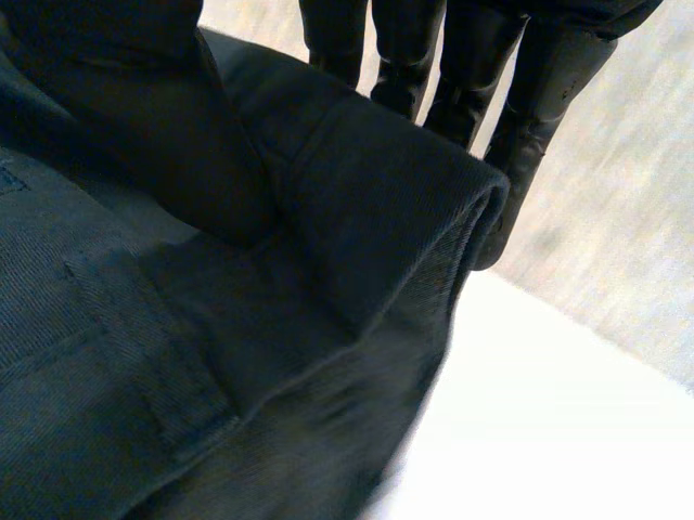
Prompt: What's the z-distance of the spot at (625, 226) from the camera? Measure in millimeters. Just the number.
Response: 427

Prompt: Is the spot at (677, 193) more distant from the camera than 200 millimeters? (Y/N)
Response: Y

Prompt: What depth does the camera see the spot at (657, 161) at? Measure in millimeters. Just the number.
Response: 406

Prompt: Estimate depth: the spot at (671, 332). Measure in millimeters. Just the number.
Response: 419

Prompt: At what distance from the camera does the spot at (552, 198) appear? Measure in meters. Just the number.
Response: 0.457

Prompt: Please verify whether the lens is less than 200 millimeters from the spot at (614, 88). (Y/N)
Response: N

